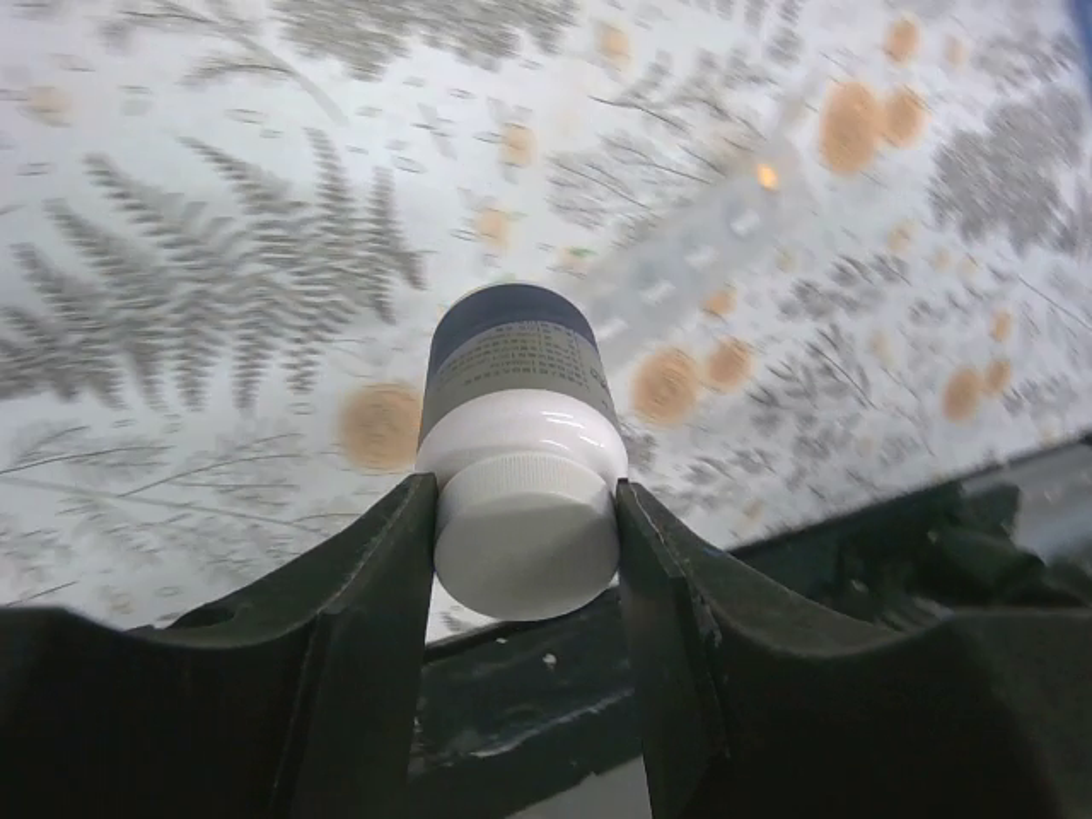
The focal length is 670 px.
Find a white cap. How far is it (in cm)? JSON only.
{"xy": [524, 519], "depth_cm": 13.0}
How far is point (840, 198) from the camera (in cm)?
36.5
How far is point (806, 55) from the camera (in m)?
0.33
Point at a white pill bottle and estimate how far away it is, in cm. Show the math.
Position in the image: (521, 447)
Opposite edges: (419, 471), (618, 432)
Size in pixels = √((618 − 419)² + (471 − 432)²) = 203 px
Physical size ≈ 4.5 cm
Depth = focal length × physical size / size in pixels = 670 × 4.5 / 203 = 14.9 cm
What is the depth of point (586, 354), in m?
0.17
